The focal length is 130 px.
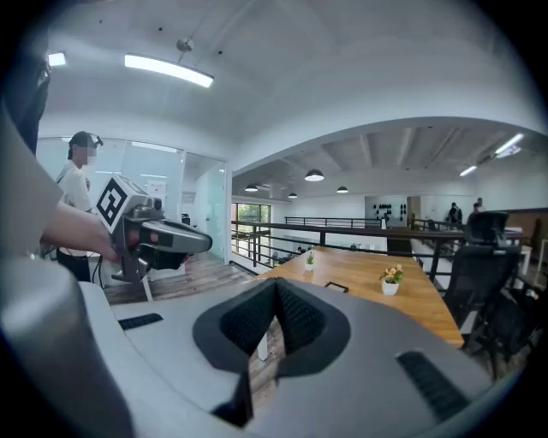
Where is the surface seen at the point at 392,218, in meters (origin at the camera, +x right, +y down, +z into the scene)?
(5.373, 0.123, 4.753)

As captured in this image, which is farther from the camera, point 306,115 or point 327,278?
point 306,115

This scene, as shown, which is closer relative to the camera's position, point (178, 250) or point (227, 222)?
point (178, 250)

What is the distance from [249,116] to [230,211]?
2.139 meters

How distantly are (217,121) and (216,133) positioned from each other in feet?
1.042

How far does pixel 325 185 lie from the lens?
586.7 cm

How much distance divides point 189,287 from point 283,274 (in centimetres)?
187.7

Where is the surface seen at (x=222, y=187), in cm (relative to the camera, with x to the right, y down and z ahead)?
(-118.5, -62.7, 272.8)

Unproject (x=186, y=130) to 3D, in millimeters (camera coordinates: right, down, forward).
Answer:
(-1689, -1621, 1898)

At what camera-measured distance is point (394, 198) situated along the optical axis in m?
4.653

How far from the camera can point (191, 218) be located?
403.3 centimetres

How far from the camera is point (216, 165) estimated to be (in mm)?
2804

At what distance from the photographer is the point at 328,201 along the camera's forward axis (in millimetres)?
6095

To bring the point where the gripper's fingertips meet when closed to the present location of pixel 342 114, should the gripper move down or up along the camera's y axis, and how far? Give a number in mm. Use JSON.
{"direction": "up", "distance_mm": 1305}

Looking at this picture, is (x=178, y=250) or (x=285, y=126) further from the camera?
(x=285, y=126)

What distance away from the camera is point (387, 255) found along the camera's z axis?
38.63 inches

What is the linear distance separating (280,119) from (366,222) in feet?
18.227

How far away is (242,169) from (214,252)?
2146mm

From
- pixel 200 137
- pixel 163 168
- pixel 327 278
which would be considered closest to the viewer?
pixel 327 278

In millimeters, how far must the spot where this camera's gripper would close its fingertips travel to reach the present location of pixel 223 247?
2913

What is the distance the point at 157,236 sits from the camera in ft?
0.441

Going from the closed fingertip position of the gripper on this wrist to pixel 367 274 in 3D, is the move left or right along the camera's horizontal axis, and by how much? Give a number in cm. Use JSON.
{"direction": "right", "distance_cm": 60.3}

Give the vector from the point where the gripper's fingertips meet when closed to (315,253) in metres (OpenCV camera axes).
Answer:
(0.389, 0.308, 1.074)

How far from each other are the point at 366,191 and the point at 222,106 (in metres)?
5.958

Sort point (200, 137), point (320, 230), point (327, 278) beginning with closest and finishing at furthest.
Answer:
point (327, 278)
point (320, 230)
point (200, 137)

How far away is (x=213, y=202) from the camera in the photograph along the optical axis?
2.998m

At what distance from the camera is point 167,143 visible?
170.1cm
